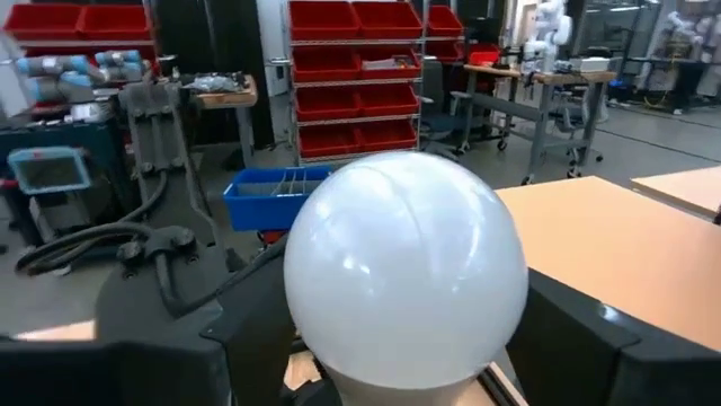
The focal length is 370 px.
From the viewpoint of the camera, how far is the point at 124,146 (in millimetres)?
2164

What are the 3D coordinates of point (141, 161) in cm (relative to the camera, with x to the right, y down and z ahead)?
(-18.2, -3.6, 29.9)

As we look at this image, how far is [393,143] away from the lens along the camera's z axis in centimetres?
354.7

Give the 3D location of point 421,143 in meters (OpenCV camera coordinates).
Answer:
(0.641, -0.656, 3.919)

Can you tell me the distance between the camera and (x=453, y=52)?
4.160m

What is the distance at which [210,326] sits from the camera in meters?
0.063

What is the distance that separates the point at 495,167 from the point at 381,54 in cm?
157.2

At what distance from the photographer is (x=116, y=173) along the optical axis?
6.817 ft

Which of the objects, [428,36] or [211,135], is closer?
[211,135]

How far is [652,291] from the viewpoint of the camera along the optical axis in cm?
67.7

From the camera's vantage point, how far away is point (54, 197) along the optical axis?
6.840ft

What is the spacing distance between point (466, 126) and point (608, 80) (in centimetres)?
132.8

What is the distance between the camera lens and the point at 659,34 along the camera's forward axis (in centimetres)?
538.9

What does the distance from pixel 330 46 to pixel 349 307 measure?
3.365 metres

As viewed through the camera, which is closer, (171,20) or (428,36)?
(171,20)

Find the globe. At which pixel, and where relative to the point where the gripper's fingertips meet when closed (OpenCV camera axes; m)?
[406, 271], offset (-0.003, -0.007, -0.044)

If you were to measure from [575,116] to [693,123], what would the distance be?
2.887 metres

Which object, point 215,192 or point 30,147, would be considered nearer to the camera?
point 30,147
